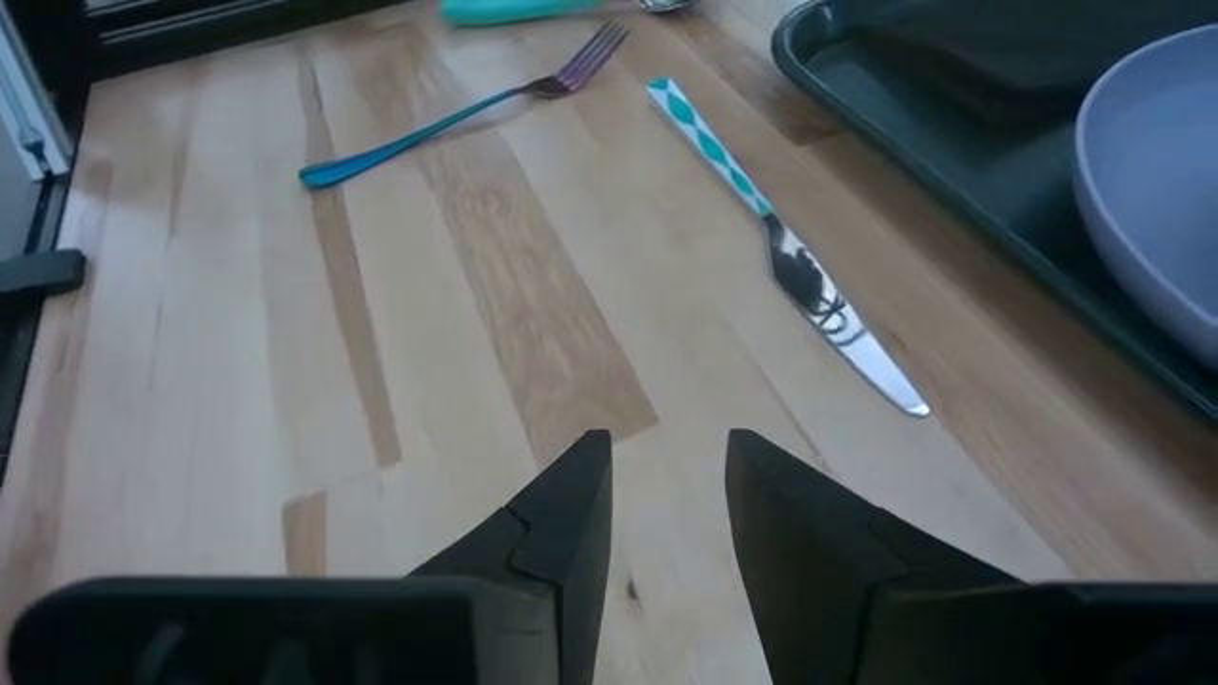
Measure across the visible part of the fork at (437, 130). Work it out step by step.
Actual size ≈ 20.2 cm
Opposite edges: (317, 188), (621, 43)
Apparent size = √((621 - 317)² + (188 - 43)²) = 337 px
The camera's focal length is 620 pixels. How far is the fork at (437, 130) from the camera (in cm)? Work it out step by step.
Distance = focal length · actual size / apparent size = 620 · 20.2 / 337 = 37.2 cm
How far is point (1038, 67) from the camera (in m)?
0.31
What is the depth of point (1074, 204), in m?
0.27
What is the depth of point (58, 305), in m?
0.28
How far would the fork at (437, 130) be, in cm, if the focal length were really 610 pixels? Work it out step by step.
Distance = focal length · actual size / apparent size = 610 · 20.2 / 337 = 36.6 cm
